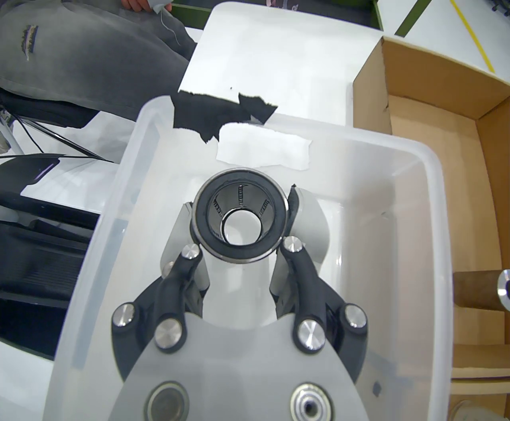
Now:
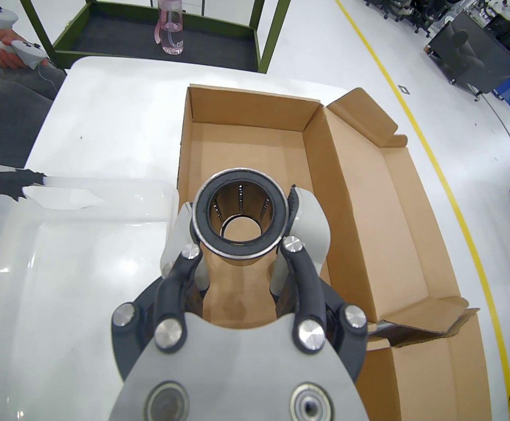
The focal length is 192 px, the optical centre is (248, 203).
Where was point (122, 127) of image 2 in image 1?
[274, 82]
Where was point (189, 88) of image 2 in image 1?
[382, 41]
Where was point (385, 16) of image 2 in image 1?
[494, 8]
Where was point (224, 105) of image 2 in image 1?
[408, 69]
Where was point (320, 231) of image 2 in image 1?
moved
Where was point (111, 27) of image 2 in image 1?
out of view
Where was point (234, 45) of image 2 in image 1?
[349, 14]
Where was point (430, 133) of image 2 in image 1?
out of view
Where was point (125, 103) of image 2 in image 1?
[275, 56]
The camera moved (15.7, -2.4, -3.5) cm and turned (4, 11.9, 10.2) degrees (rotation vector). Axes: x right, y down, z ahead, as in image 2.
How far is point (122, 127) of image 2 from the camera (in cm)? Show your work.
Match in image 1: (274, 82)
Lens distortion: small
Corrected for the turn = (274, 82) rotated by (-4, -11.9, -10.2) degrees = (214, 100)
Disparity in x = 214 - 122 = 92 px
Pixels from centre = 214 - 248 = -34 px
Depth = (focal length * move right - pixels from centre * move ahead) / disparity = (192 * 15.7 - (-34) * (-3.5)) / 92 = (3014.4 - 119) / 92 = 2895.4 / 92 = 31.5 cm
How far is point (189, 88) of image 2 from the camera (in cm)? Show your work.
Match in image 1: (382, 41)
Lens distortion: too large to triangulate
Estimated depth: about 27.0 cm
